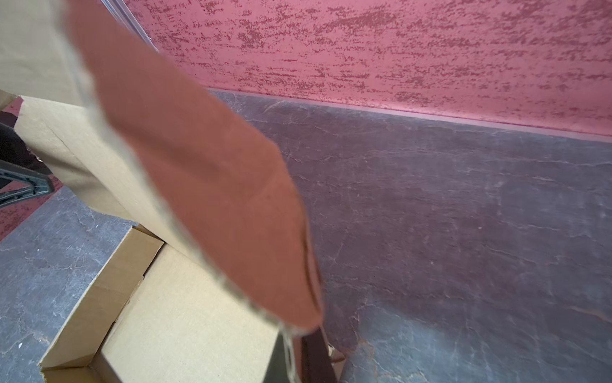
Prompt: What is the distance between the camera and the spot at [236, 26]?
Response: Approximately 45.9 cm.

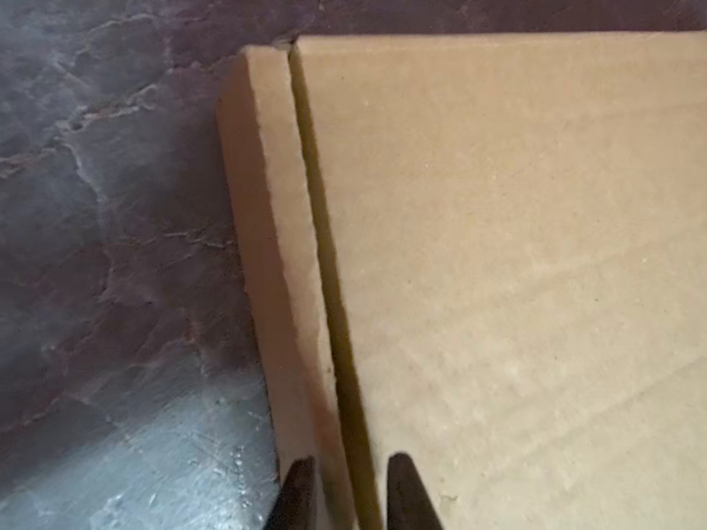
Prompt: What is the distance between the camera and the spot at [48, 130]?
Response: Approximately 12.2 cm.

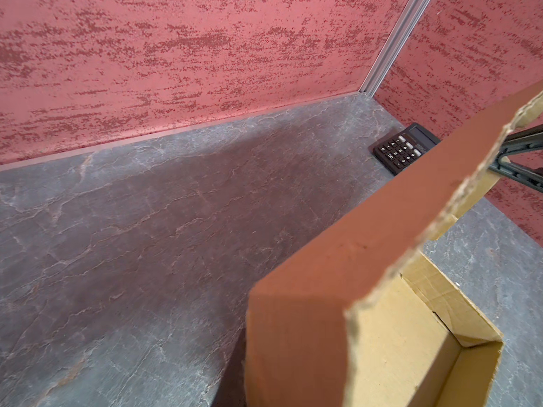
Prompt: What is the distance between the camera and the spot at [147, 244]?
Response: Approximately 28.5 cm.

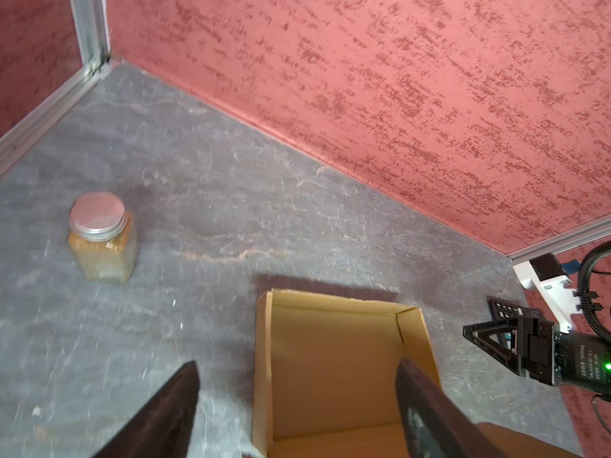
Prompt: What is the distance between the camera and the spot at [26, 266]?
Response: Approximately 27.6 cm.

